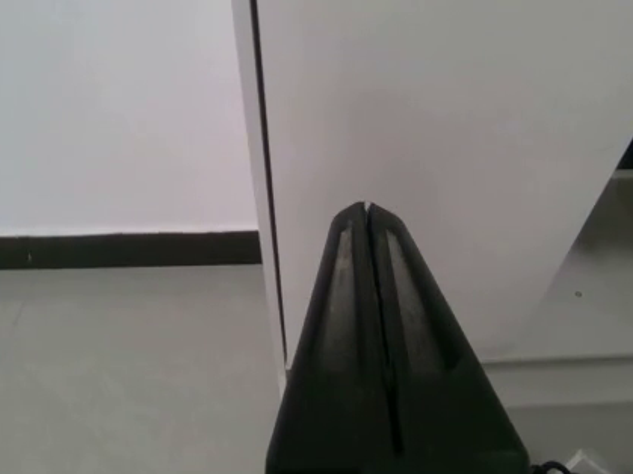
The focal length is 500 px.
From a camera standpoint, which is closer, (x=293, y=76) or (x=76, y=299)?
(x=293, y=76)

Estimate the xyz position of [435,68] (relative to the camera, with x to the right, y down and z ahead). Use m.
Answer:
(0.073, -0.104, 0.301)

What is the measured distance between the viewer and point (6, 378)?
70.1 centimetres

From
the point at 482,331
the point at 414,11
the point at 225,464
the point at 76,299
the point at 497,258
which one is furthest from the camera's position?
the point at 76,299

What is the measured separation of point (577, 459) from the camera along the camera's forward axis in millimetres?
655

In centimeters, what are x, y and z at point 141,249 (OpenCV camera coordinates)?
(-28.0, 2.1, 77.8)

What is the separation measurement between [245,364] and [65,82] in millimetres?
444

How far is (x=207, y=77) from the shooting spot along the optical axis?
601mm

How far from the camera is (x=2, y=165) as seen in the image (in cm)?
67.5

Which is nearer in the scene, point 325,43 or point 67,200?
point 325,43

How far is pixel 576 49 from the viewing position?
29.6cm

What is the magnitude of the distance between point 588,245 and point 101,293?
2.445 feet

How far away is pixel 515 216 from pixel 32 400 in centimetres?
67.8

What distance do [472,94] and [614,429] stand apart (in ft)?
2.01

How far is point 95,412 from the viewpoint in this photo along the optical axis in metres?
0.67

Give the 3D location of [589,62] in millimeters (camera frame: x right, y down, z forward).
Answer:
(172, -110, 302)

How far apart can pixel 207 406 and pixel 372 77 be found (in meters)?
0.54

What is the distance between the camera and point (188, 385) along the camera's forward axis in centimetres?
69.7

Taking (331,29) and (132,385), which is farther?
(132,385)

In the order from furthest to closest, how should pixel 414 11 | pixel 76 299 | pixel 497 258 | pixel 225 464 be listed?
1. pixel 76 299
2. pixel 225 464
3. pixel 497 258
4. pixel 414 11

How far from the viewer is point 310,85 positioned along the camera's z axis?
11.98 inches

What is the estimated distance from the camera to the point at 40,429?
658 millimetres

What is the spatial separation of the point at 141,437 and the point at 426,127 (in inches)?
22.25
